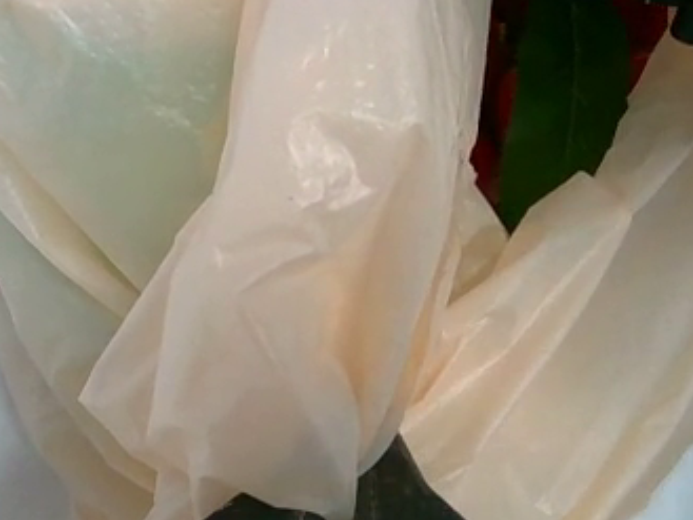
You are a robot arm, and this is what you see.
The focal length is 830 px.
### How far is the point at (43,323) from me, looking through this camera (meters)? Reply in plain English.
The distance from the camera to the point at (43,323) is 0.191 m.

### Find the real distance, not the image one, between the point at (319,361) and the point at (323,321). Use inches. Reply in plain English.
The actual distance between the point at (319,361) and the point at (323,321) is close to 0.2 in.

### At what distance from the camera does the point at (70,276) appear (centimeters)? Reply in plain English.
Relative to the camera, the point at (70,276) sits at a depth of 18.4 cm.

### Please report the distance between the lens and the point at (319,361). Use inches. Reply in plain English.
The distance from the camera to the point at (319,361) is 4.1 in.

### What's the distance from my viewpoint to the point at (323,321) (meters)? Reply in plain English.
Looking through the camera, the point at (323,321) is about 0.106 m away.

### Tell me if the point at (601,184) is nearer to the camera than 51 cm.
Yes.

